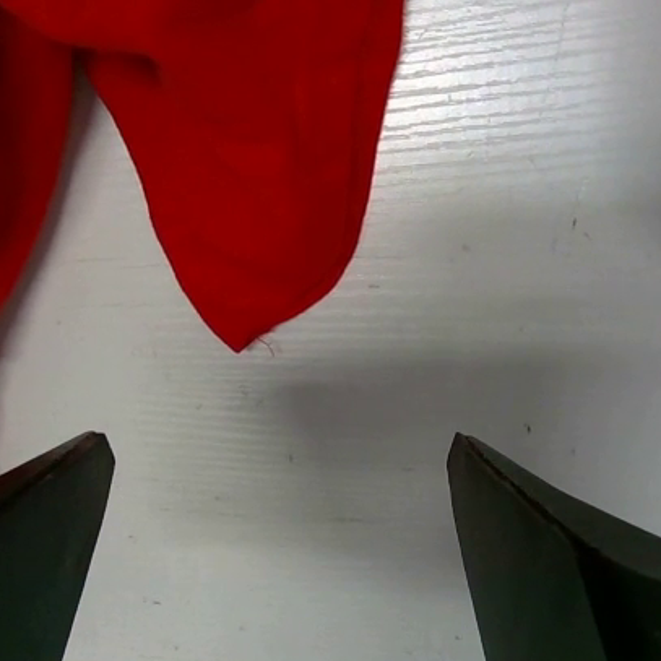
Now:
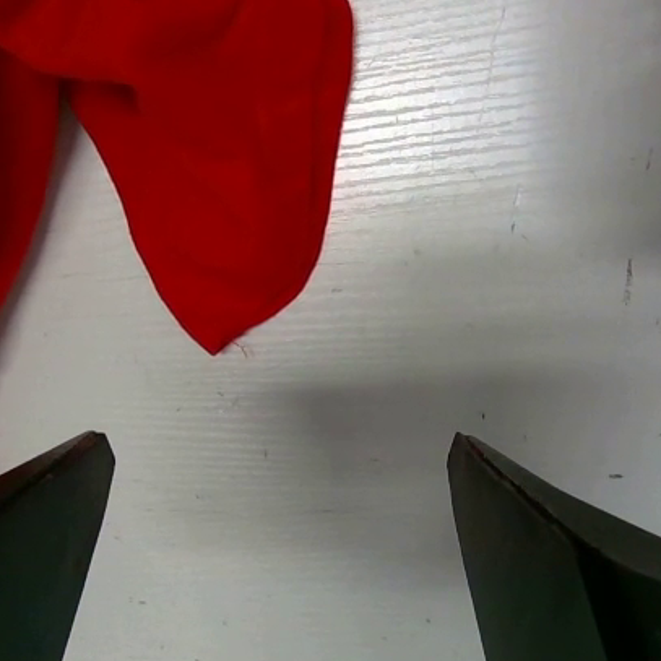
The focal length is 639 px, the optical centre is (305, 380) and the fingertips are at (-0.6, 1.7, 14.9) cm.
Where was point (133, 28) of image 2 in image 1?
out of view
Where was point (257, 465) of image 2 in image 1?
[281, 468]
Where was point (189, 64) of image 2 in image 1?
[218, 33]
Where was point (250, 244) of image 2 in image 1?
[281, 235]
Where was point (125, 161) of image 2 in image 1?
[146, 140]
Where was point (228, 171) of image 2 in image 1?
[258, 154]
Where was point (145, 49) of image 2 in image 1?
[169, 16]
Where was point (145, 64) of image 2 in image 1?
[169, 33]
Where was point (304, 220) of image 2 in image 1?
[340, 209]
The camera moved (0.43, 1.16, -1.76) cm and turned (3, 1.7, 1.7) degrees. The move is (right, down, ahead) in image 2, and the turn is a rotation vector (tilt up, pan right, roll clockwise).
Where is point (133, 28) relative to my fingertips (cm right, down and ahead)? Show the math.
Match in image 1: out of view, so can't triangulate
Estimated depth: about 16.4 cm
Right of the camera = (x - centre x) * depth / focal length = (133 - 305) * 16.4 / 639 = -4.4 cm
Down from the camera = (y - centre y) * depth / focal length = (28 - 380) * 16.4 / 639 = -9.0 cm
From the fingertips = (right, down, depth) - fingertips = (-4.4, -9.0, 16.4) - (-0.6, 1.7, 14.9) = (-3.8, -10.7, 1.5) cm
If I closed now, would that point be between the fingertips? no
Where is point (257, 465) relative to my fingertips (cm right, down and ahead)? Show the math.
Match in image 1: (281, 468)
Lens distortion: small
Corrected for the turn = (281, 468) rotated by (-3, -1.7, -1.7) degrees = (265, 503)
Shift in y = 503 - 465 = 38 px
Pixels from centre = 503 - 380 = 123 px
Depth = (focal length * move down - pixels from centre * move ahead) / shift = (639 * 1.16 - 123 * (-1.76)) / 38 = (741.24 - (-216.48)) / 38 = 957.72 / 38 = 25.2 cm
Right of the camera = (x - centre x) * depth / focal length = (257 - 305) * 25.2 / 639 = -1.9 cm
Down from the camera = (y - centre y) * depth / focal length = (465 - 380) * 25.2 / 639 = 3.4 cm
From the fingertips = (right, down, depth) - fingertips = (-1.9, 3.4, 25.2) - (-0.6, 1.7, 14.9) = (-1.3, 1.7, 10.3) cm
If I closed now, would that point be between the fingertips? no
